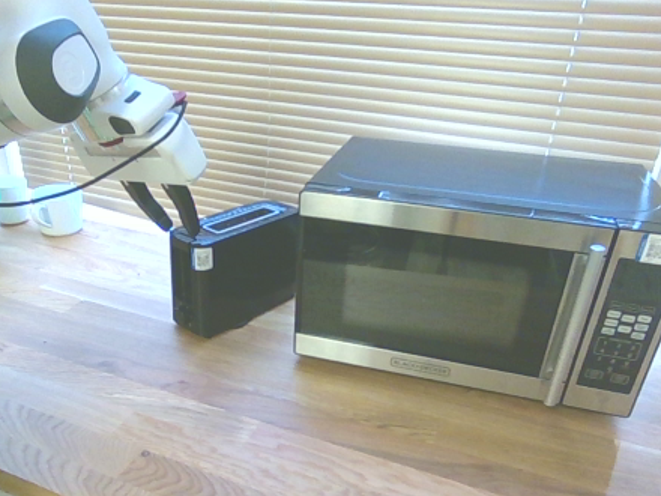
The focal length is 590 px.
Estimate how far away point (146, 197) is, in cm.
78.9
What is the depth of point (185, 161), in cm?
66.2
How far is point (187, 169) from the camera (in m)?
0.665
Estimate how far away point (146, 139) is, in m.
0.646
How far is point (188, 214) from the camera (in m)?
0.758
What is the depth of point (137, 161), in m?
0.708
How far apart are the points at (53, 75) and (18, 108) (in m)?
0.045
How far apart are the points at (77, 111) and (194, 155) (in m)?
0.143
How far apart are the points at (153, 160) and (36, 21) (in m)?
0.187
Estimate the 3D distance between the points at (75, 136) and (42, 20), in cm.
20.1
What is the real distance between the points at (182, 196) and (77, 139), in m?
0.151
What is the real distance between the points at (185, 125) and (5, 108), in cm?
18.8
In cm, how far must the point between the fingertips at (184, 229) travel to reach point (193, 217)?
5.0
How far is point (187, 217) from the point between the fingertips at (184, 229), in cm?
5.4
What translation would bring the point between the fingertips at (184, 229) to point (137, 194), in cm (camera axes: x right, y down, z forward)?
-5.8, -4.1, -2.8
